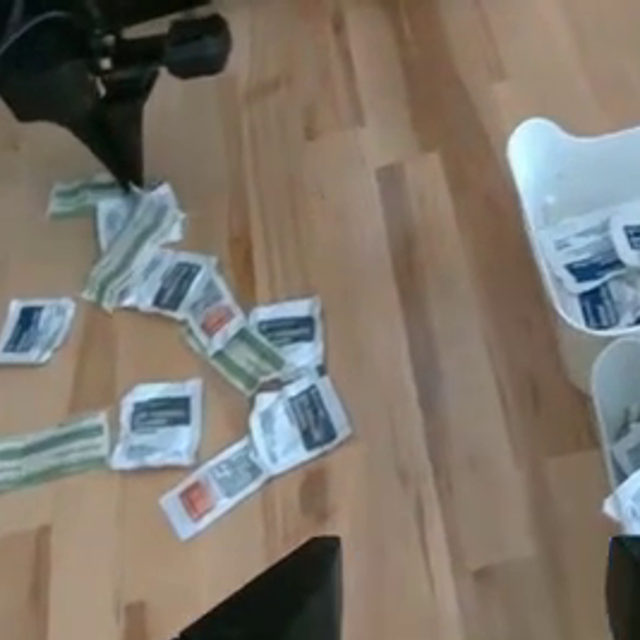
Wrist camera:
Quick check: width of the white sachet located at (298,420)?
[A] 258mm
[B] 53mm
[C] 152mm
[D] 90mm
B
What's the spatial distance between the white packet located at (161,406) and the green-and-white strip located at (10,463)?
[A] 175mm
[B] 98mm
B
